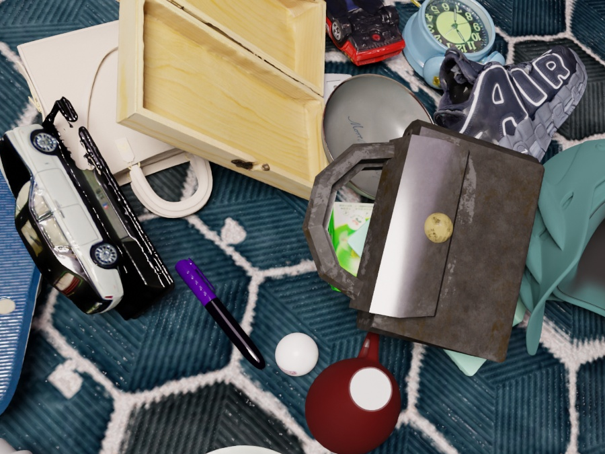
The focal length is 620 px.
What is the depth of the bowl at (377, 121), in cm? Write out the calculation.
Opposite edges: (415, 96), (349, 186)
Real span ≈ 12.3 cm
Apparent span = √((415 - 349)² + (186 - 96)²) = 112 px
Distance = focal length · real span / apparent span = 620 · 12.3 / 112 = 68.1 cm
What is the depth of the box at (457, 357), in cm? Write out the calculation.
Opposite edges: (361, 225), (486, 360)
Real span ≈ 18.8 cm
Apparent span = √((486 - 361)² + (360 - 225)²) = 184 px
Distance = focal length · real span / apparent span = 620 · 18.8 / 184 = 63.3 cm
